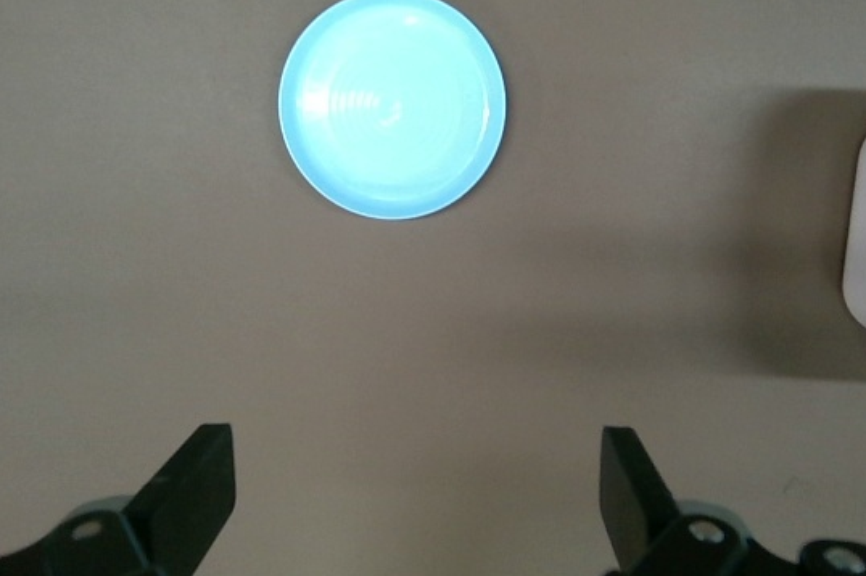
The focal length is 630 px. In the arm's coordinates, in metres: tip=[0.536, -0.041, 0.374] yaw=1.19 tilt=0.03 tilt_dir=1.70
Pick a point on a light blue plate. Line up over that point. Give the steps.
Light blue plate: at (391, 86)
Going straight down, the gripper lands at: (432, 266)
Offset right in the image ≈ -0.031 m
Offset up in the image ≈ 0.152 m
Image right, in the arm's axes = (cos(yaw), sin(yaw)) = (cos(1.19), sin(1.19)) = (0.372, 0.928)
Image up, in the arm's axes = (-sin(yaw), cos(yaw)) = (-0.928, 0.372)
Move = offset right × image right + offset up × image up = -0.031 × (0.372, 0.928) + 0.152 × (-0.928, 0.372) = (-0.153, 0.028) m
Target = tip + move = (0.536, -0.041) + (-0.153, 0.028) = (0.383, -0.013) m
Length of the move = √((-0.153)² + 0.028²) = 0.156 m
Lined up before moving (within 0.02 m)? 0.156 ≥ 0.02, so no
